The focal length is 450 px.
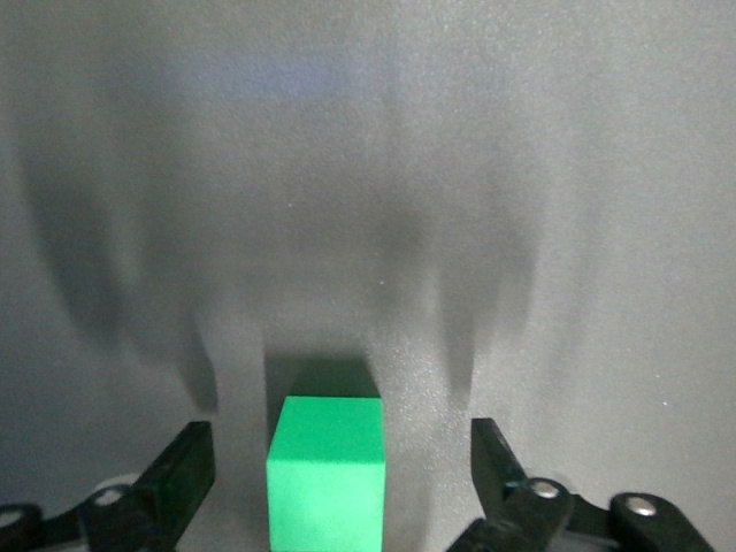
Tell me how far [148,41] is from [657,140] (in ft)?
0.49

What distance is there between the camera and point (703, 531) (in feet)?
0.59

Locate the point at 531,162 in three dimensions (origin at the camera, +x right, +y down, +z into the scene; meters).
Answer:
(0.048, -0.036, 0.134)

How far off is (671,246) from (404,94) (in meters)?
0.10

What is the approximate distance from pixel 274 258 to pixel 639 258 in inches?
4.65

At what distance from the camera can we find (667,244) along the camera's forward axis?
0.14 meters

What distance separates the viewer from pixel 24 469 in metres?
0.17

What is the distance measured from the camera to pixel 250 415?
0.16 meters

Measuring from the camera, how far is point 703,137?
0.431ft

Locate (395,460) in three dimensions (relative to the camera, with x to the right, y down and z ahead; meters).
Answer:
(0.009, 0.068, 0.168)

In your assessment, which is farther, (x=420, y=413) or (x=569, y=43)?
(x=420, y=413)

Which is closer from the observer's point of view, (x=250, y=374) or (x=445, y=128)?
(x=445, y=128)

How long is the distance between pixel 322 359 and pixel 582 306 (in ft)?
0.29

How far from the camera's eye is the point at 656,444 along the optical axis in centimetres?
16.6

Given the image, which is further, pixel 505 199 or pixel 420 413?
pixel 420 413

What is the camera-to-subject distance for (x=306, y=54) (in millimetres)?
124

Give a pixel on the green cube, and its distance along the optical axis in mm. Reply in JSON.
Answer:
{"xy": [328, 472], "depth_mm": 124}

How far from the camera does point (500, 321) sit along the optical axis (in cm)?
15.0
